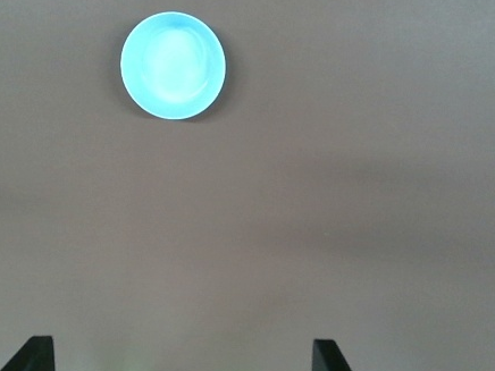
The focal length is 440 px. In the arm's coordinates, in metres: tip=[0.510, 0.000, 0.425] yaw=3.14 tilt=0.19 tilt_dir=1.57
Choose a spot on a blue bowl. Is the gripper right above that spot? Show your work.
Blue bowl: at (172, 66)
Going straight down, the gripper lands at: (204, 135)
Gap right in the image ≈ -0.038 m
Gap up in the image ≈ 0.087 m
Image right, in the arm's axes = (cos(yaw), sin(yaw)) = (cos(3.14), sin(3.14)) = (-1.000, 0.002)
Image up, in the arm's axes = (-sin(yaw), cos(yaw)) = (-0.002, -1.000)
Move = gap right * image right + gap up * image up = -0.038 * (-1.000, 0.002) + 0.087 * (-0.002, -1.000) = (0.038, -0.087) m
Target = tip + move = (0.510, 0.000) + (0.038, -0.087) = (0.548, -0.087) m
Distance to move = sqrt(0.038^2 + (-0.087)^2) = 0.095 m
Lined up (within 0.02 m)? 0.095 >= 0.02, so no
